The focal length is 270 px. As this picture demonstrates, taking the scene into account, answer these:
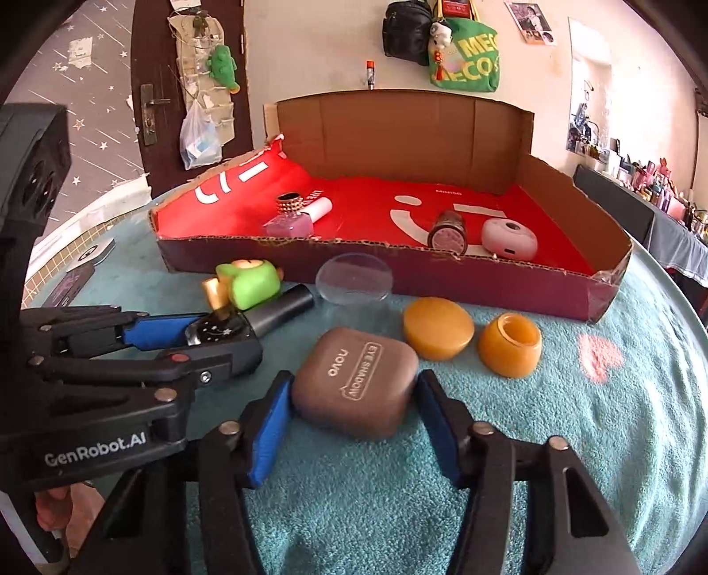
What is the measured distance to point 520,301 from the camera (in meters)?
0.148

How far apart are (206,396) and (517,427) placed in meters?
0.152

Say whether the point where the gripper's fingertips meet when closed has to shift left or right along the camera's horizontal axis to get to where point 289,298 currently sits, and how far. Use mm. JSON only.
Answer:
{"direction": "left", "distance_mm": 39}

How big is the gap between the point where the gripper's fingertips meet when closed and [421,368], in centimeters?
3.3

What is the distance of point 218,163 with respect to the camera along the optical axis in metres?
1.036

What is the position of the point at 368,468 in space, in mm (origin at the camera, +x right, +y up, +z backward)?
(5, -64, -94)

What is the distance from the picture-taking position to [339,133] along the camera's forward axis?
12.89 inches

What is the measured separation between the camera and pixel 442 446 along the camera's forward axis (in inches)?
3.06

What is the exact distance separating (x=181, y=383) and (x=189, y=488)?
2.09 inches

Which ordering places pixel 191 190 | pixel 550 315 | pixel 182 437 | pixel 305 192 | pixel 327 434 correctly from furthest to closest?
pixel 305 192 → pixel 191 190 → pixel 550 315 → pixel 327 434 → pixel 182 437

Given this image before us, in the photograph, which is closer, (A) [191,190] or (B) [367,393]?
(B) [367,393]

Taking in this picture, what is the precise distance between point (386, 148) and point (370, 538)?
1.316 feet

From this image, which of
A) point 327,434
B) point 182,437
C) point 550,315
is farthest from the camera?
point 550,315

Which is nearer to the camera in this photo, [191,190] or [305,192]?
[191,190]

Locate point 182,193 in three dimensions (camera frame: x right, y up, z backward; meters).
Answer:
(-0.161, 0.106, -0.200)

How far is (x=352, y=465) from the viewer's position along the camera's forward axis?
95 millimetres

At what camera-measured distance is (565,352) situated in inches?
5.02

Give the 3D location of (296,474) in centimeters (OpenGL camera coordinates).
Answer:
(-2.3, -6.7, -9.1)

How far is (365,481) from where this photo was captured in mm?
89

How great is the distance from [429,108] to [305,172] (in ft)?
0.672

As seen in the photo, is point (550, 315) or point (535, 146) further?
point (535, 146)

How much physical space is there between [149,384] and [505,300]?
0.603 feet

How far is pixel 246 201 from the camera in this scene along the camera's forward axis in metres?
0.273

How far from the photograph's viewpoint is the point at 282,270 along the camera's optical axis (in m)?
0.169

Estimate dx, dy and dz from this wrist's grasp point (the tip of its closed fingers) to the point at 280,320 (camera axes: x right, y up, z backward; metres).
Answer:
(-0.043, 0.029, -0.019)

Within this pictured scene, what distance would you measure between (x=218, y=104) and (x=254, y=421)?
1393 millimetres

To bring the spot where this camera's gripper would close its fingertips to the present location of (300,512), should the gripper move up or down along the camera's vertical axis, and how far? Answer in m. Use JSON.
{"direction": "down", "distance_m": 0.041}
